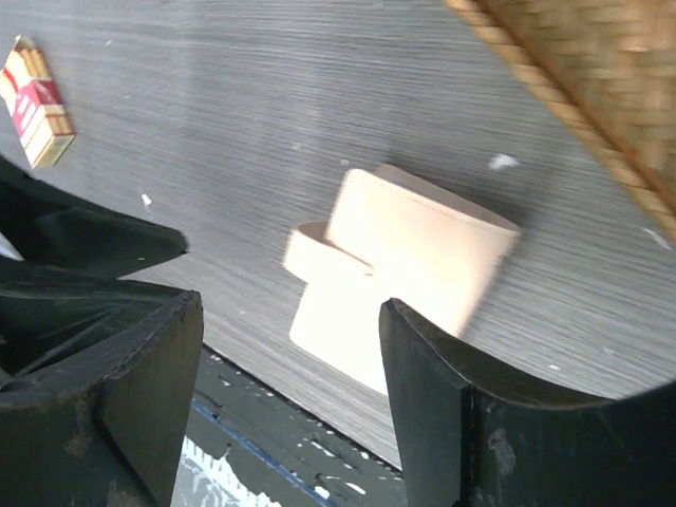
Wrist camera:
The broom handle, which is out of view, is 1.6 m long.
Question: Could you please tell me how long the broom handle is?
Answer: The broom handle is 1.6 m long.

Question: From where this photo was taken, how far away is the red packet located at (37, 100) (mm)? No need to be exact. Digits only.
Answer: 393

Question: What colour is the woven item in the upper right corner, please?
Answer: The woven item is golden brown.

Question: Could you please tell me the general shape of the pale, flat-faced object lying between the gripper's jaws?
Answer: Roughly rectangular

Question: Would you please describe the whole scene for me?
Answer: A pale beige object with a loop on one side lies on a grey, wood-grained surface, with dark gripper parts reaching in from the left and bottom. A small packet sits near the upper left, and the edge of something woven shows at the upper right. A few small pale flecks are scattered on the surface.

